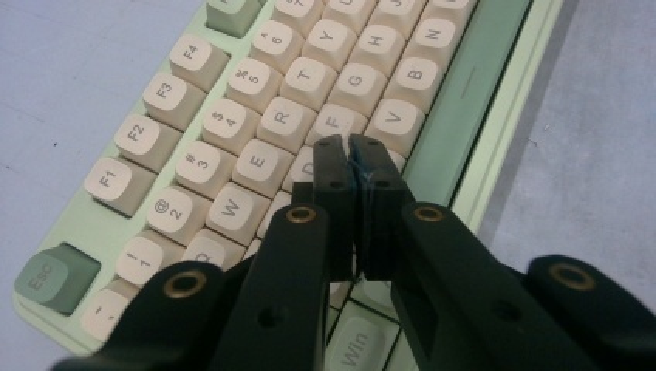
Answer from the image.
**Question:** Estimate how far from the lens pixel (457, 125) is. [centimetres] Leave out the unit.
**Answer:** 11.3

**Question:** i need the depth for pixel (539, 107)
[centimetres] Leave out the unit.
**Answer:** 13.9

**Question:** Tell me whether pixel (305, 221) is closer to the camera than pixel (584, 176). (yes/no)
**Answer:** Yes.

